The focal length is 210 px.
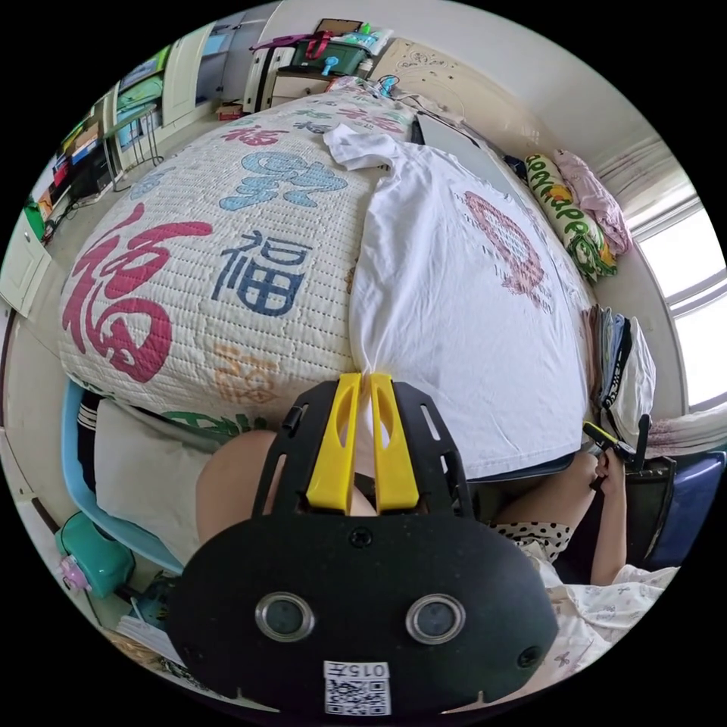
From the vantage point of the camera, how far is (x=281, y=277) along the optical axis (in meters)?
0.267

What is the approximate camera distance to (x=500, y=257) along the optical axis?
1.518 feet

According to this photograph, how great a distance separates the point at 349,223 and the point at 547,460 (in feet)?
2.338

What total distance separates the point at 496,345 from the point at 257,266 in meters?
0.440

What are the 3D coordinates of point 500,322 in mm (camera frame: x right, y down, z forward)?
(291, -104, 397)

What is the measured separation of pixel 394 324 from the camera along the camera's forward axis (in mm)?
294

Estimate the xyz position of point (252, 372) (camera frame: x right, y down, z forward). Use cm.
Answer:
(-15.1, 0.1, 26.1)

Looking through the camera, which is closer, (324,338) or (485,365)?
(324,338)

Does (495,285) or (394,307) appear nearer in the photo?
(394,307)

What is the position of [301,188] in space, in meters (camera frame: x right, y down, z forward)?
(-0.134, -0.379, 0.330)

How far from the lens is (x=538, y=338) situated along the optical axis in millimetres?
455

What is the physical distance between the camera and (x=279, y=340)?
26.0 centimetres

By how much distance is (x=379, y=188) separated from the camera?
38.5 cm

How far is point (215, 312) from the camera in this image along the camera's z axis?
9.12 inches

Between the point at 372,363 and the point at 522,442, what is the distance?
364 mm

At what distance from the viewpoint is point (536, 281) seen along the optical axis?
1.736 ft

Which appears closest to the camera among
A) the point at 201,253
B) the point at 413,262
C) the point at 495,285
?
the point at 201,253

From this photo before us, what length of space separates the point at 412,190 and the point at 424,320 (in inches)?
15.54

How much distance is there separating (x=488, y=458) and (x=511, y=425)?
0.094m

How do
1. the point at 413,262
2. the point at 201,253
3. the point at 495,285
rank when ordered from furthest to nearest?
the point at 495,285
the point at 413,262
the point at 201,253

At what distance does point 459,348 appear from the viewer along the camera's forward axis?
13.04 inches

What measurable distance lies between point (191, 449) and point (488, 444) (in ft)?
2.452

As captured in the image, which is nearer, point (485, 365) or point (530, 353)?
point (485, 365)
